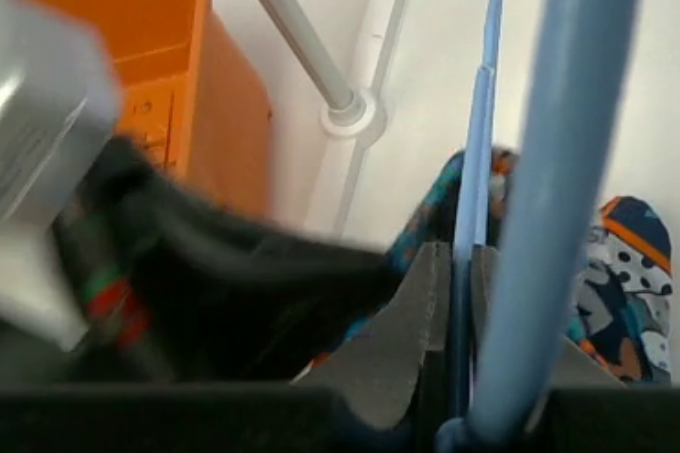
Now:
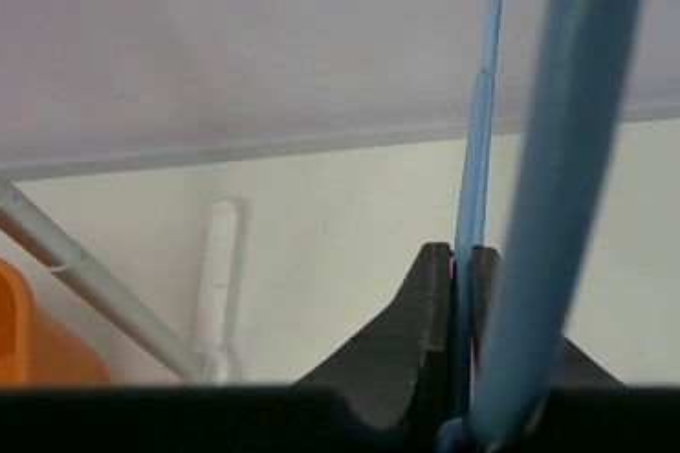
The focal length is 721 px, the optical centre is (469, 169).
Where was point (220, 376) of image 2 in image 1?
[365, 117]
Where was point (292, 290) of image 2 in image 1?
[444, 51]
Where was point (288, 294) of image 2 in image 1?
[440, 54]
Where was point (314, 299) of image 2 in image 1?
[464, 62]
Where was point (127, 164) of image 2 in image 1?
out of view
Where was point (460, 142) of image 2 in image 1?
out of view
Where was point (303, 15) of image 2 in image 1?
out of view
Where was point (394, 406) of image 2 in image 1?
on the gripper
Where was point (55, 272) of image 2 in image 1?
out of view
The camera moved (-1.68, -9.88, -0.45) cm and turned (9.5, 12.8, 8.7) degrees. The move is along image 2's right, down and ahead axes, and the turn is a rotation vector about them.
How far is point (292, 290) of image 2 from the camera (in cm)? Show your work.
Match in image 1: (444, 51)
Lens distortion: small
Without the rotation = (444, 51) rotated by (-9.5, -12.8, -8.7) degrees = (271, 187)
Disparity in y = 187 - 290 = -103 px
Pixels from centre = 187 - 169 = 18 px
Depth = (focal length * move down - pixels from centre * move ahead) / disparity = (721 * (-9.88) - 18 * (-0.45)) / (-103) = (-7123.48 - (-8.1)) / (-103) = -7115.38 / (-103) = 69.1 cm
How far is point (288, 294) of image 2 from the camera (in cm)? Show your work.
Match in image 1: (440, 54)
Lens distortion: small
Without the rotation = (440, 54) rotated by (-9.5, -12.8, -8.7) degrees = (267, 191)
Disparity in y = 191 - 294 = -103 px
Pixels from centre = 191 - 169 = 22 px
Depth = (focal length * move down - pixels from centre * move ahead) / disparity = (721 * (-9.88) - 22 * (-0.45)) / (-103) = (-7123.48 - (-9.9)) / (-103) = -7113.58 / (-103) = 69.1 cm
